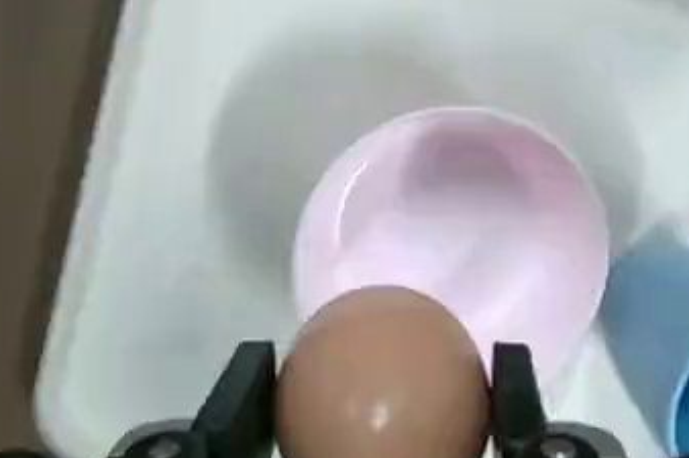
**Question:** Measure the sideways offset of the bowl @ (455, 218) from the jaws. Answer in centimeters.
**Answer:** right by 1.6cm

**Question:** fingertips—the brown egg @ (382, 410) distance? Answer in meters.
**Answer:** 0.027m

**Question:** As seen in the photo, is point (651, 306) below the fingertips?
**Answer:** no

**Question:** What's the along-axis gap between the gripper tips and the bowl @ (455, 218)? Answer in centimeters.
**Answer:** 17.0cm

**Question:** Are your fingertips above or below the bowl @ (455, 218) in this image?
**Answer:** below

